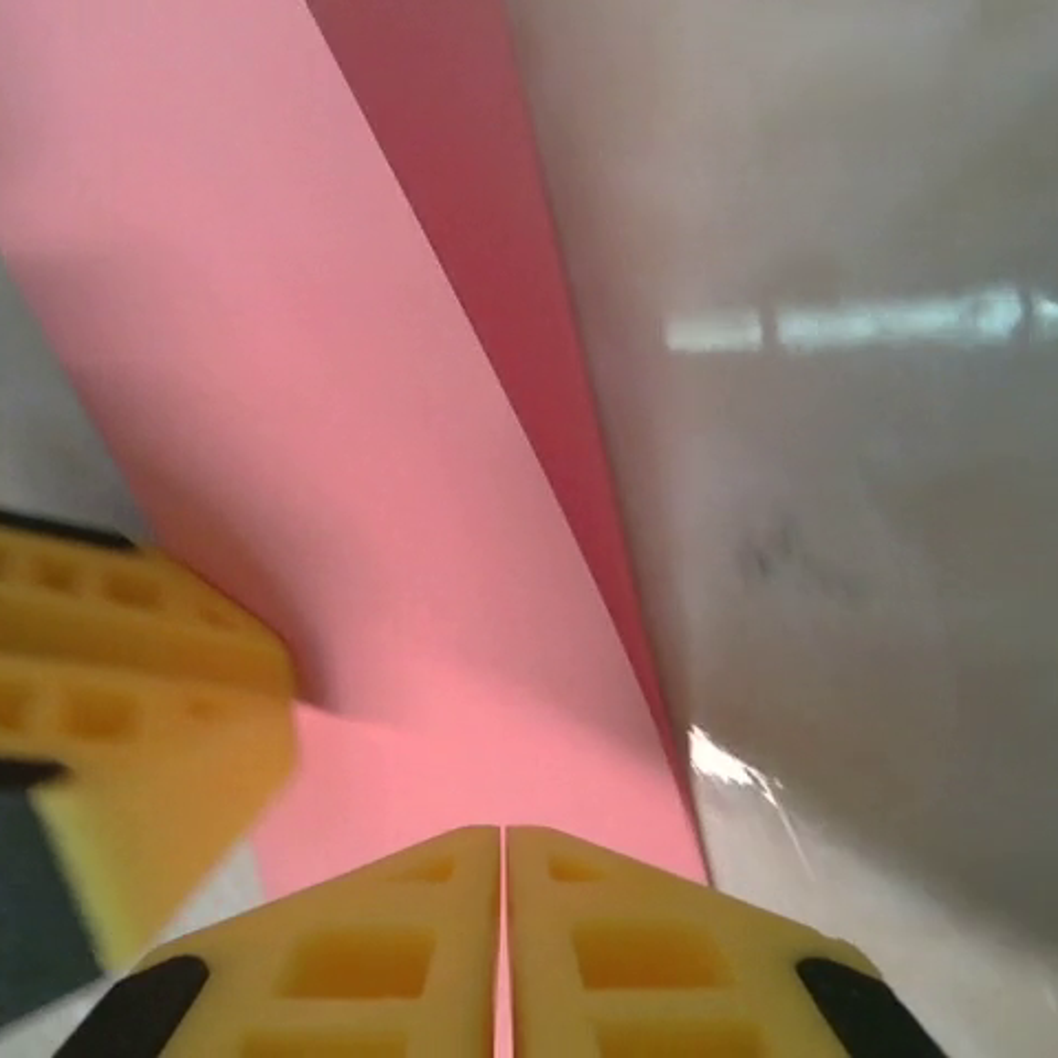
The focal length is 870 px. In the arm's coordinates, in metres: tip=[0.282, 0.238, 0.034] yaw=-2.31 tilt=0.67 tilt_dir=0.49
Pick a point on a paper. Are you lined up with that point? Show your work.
Paper: at (305, 397)
Going straight down, the gripper lands at: (618, 775)
Error right in the image ≈ -0.047 m
Error up in the image ≈ 0.047 m
Image right, in the arm's axes = (cos(yaw), sin(yaw)) = (cos(-2.31), sin(-2.31)) = (-0.674, -0.739)
Image up, in the arm's axes = (-sin(yaw), cos(yaw)) = (0.739, -0.674)
Move = error right × image right + error up × image up = -0.047 × (-0.674, -0.739) + 0.047 × (0.739, -0.674) = (0.066, 0.003) m
Goal = tip + move = (0.282, 0.238) + (0.066, 0.003) = (0.348, 0.241) m
Distance to move = √(0.066² + 0.003²) = 0.066 m
Lined up (within 0.02 m)? 0.066 ≥ 0.02, so no
